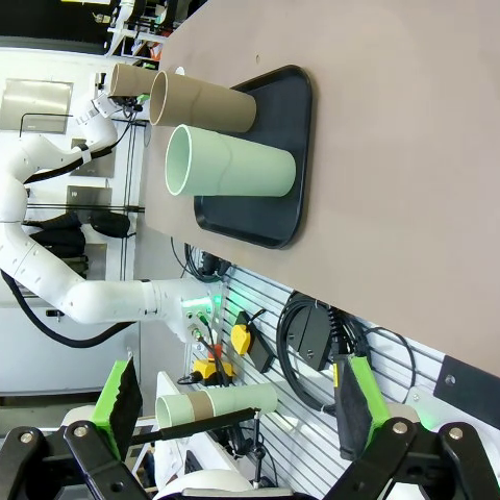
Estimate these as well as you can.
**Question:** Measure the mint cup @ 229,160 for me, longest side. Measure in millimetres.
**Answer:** Approximately 176 millimetres.

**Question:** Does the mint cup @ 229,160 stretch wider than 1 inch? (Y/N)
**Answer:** Y.

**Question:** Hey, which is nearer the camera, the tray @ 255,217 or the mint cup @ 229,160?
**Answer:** The mint cup.

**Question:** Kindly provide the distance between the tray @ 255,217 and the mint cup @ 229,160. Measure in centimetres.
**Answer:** Approximately 16 centimetres.

